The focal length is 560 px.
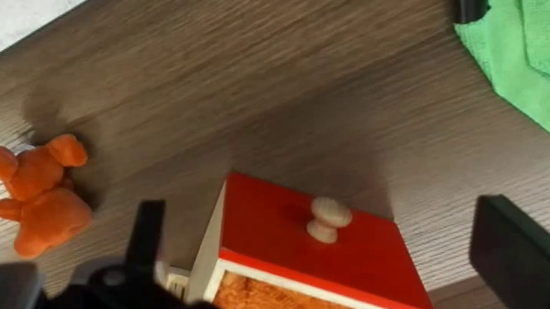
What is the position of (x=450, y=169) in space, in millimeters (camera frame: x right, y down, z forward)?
(106, 9, 352)

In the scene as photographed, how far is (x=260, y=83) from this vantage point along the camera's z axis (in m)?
0.33

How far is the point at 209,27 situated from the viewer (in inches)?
12.37

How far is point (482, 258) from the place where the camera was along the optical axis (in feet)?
0.53

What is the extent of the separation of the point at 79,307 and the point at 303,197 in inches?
10.06

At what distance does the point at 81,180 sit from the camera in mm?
364

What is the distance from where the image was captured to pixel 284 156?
351mm

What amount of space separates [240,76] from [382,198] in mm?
121

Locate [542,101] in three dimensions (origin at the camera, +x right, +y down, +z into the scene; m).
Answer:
(0.144, -0.029, 0.318)

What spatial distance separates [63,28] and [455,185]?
25.3 cm

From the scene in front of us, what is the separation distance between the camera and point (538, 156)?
1.132 feet

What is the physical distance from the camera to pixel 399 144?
0.34m

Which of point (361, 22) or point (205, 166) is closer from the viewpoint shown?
point (361, 22)

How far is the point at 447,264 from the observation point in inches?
15.19

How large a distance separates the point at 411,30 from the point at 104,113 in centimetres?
18.5

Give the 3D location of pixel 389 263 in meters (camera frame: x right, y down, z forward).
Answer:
(0.063, 0.061, 0.320)

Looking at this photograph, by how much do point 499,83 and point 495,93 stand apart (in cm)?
1.4

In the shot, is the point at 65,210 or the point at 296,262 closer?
the point at 296,262

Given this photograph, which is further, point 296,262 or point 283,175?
point 283,175

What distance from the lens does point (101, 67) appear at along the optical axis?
32.6 centimetres

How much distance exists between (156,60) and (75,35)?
0.159 feet
